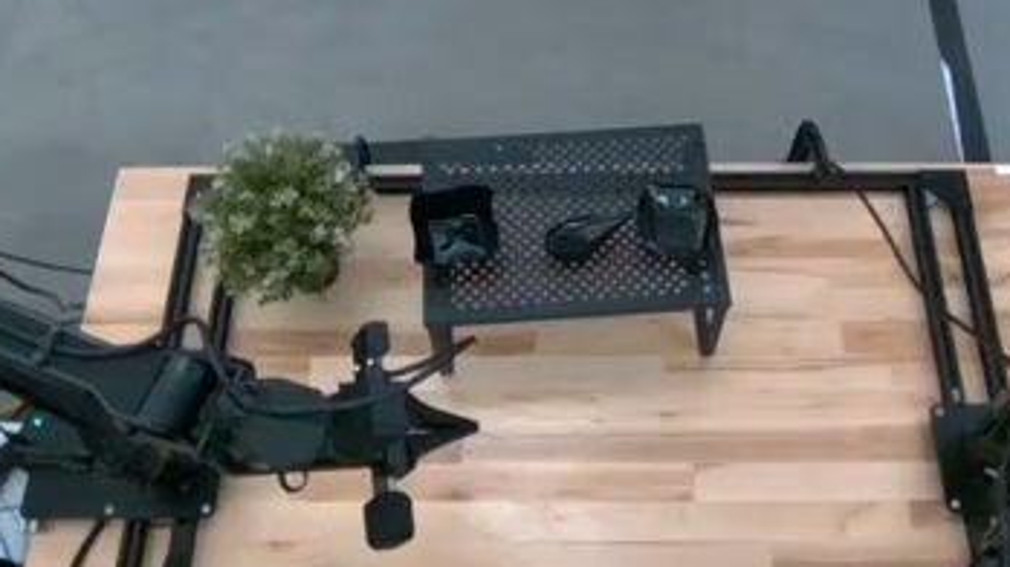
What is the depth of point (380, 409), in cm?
68.9
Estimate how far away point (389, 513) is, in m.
0.720
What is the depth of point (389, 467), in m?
0.740
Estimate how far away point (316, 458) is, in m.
0.712
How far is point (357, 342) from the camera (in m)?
0.781
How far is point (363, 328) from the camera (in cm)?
76.8
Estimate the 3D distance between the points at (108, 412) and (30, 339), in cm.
8.2
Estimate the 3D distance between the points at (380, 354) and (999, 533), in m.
0.482
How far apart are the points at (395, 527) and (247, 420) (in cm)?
15.3
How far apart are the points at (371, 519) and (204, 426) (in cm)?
15.2
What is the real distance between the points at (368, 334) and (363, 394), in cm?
8.0
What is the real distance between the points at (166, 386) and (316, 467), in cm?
12.9
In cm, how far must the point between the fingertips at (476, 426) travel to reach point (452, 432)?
2.8
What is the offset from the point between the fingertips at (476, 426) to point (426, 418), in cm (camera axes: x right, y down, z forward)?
-3.8, -1.1, -3.1
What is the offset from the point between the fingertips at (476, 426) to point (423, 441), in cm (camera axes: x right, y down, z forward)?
-3.9, 0.7, -4.2
